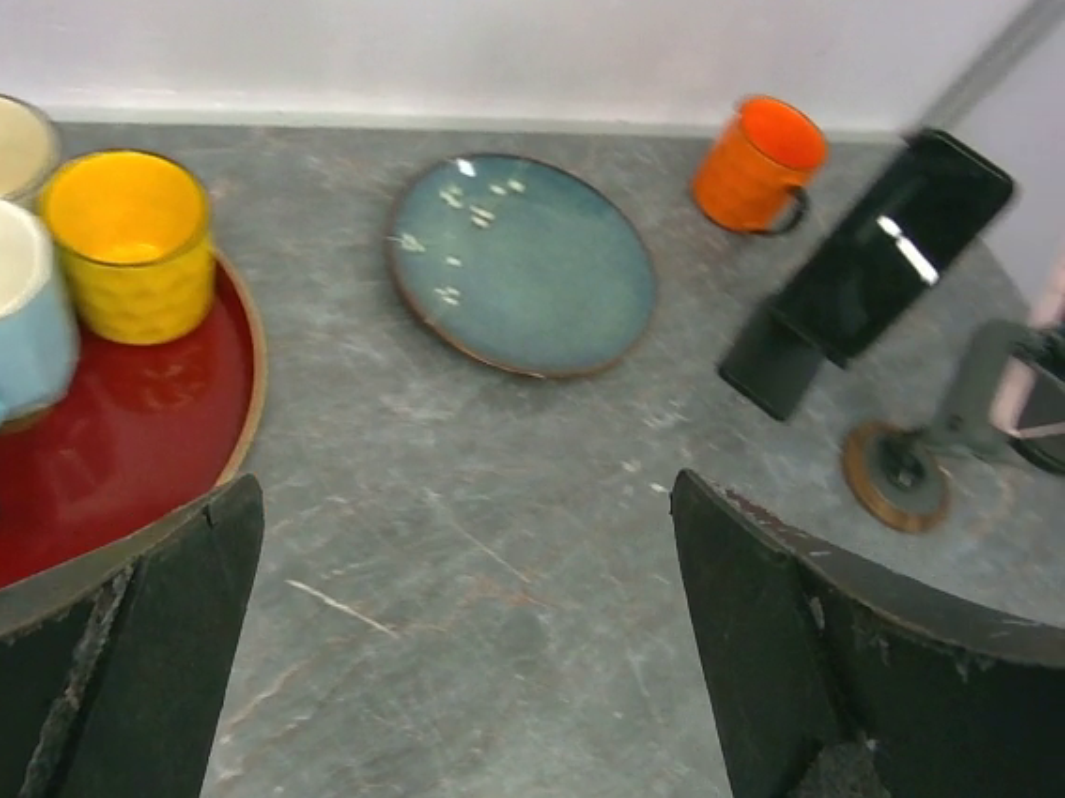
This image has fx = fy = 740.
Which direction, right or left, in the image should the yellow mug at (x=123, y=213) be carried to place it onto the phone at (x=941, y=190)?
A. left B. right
B. right
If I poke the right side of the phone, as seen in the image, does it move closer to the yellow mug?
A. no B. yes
B. yes
